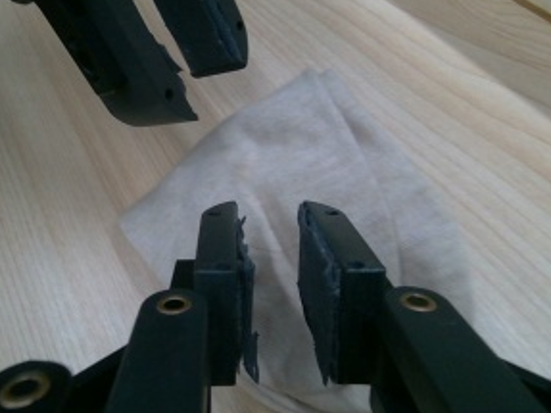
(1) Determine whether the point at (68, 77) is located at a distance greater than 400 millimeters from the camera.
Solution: No
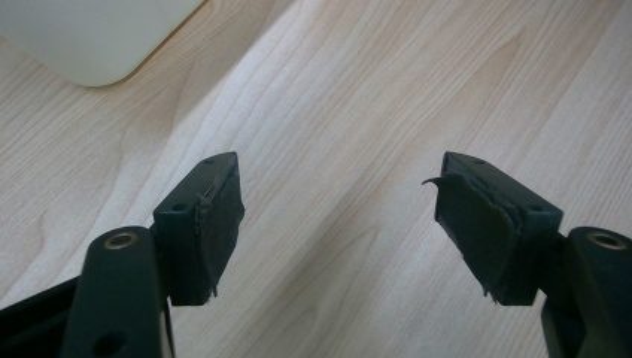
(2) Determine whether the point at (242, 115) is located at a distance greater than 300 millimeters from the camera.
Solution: No
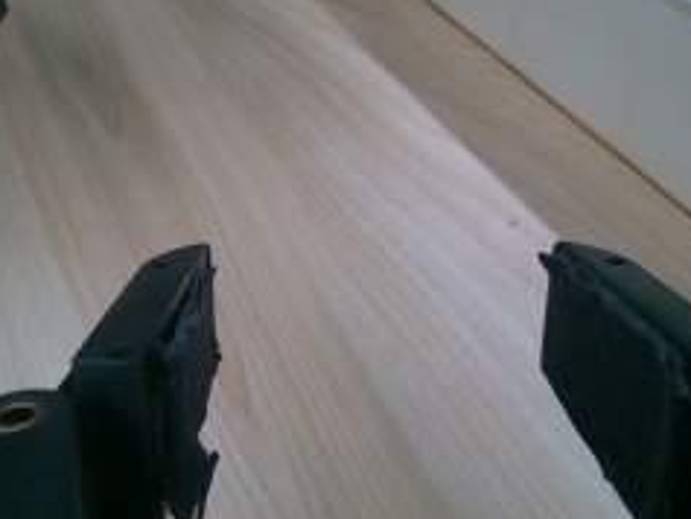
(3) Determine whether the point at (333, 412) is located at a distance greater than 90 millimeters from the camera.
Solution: Yes
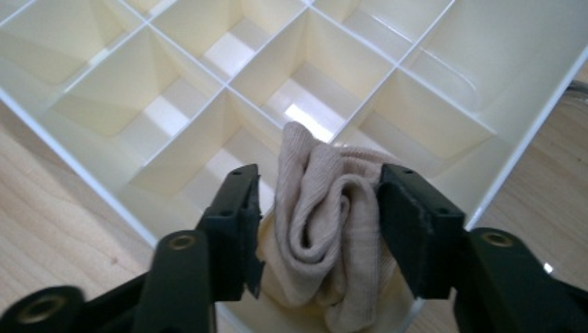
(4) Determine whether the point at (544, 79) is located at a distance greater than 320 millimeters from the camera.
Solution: No
